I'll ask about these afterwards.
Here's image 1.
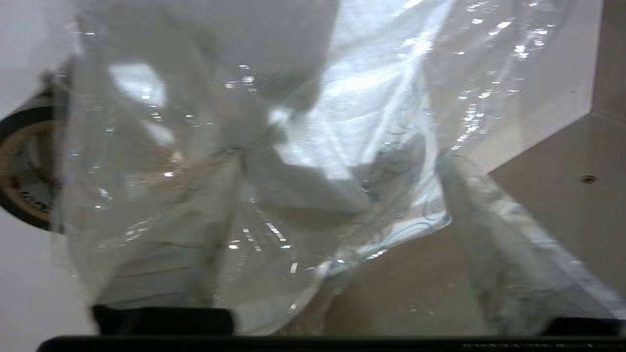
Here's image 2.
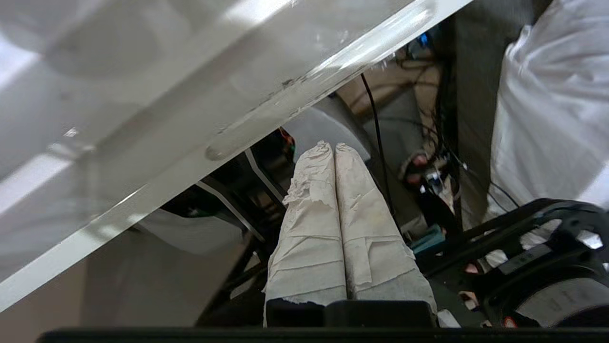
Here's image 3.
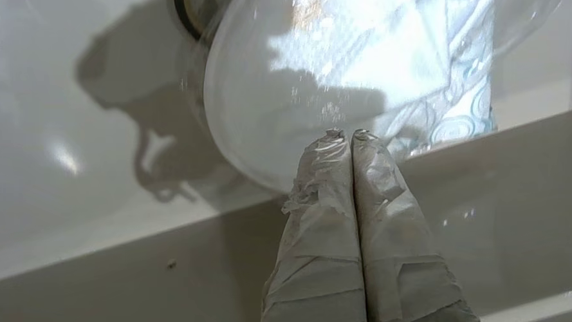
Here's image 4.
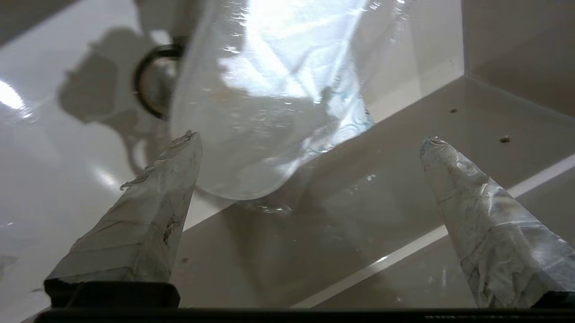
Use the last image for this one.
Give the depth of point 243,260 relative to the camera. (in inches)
11.3

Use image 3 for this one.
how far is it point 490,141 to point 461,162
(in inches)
1.2

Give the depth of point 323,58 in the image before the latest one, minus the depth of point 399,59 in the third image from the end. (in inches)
-26.2

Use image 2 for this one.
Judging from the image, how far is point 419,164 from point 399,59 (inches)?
15.4

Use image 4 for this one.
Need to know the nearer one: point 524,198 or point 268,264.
point 524,198

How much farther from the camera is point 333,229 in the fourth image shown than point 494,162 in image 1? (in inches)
2.6

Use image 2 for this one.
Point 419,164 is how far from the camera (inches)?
42.6

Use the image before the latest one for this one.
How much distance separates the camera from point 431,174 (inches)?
11.7

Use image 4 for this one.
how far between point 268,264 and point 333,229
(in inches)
2.8

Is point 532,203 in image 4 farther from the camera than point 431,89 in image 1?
yep

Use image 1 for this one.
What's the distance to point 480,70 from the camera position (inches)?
6.6

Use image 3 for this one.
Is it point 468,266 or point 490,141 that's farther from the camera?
point 490,141

